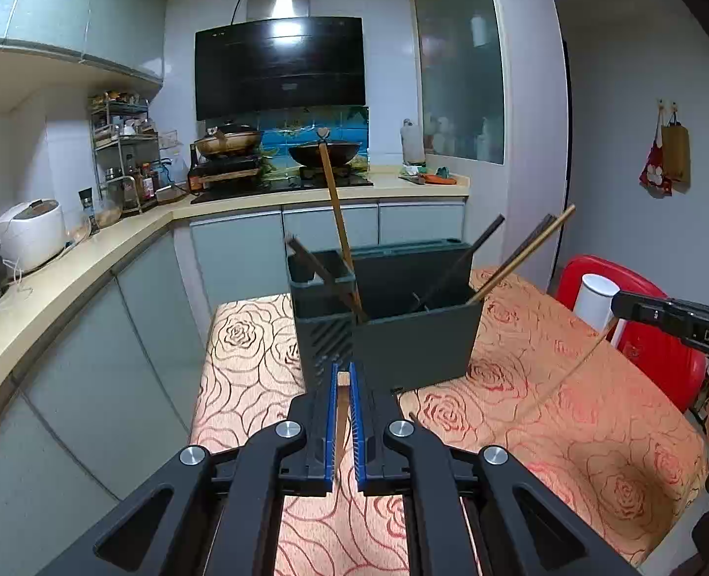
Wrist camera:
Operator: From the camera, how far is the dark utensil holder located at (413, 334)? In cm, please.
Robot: 30.8cm
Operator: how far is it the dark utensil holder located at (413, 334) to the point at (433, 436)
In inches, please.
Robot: 9.3in
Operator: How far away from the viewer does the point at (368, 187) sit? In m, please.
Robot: 1.115m
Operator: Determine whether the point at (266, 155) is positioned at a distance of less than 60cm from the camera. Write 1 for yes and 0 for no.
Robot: 0
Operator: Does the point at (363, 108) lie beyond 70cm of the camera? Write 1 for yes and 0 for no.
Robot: 1
